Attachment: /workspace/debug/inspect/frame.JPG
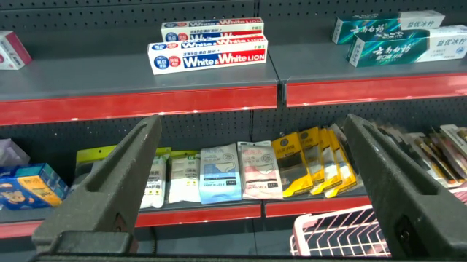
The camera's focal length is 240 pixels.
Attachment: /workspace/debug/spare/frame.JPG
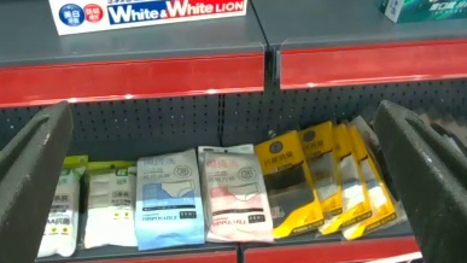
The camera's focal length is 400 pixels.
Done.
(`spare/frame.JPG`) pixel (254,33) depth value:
16.2 inches
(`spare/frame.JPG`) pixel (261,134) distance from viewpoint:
34.6 inches
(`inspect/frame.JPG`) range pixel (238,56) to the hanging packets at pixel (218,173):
15.7 inches
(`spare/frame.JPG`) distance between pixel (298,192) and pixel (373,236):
6.0 inches
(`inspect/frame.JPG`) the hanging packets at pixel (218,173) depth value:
28.4 inches
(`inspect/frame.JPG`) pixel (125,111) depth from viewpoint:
15.4 inches
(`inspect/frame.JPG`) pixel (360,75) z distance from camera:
15.9 inches
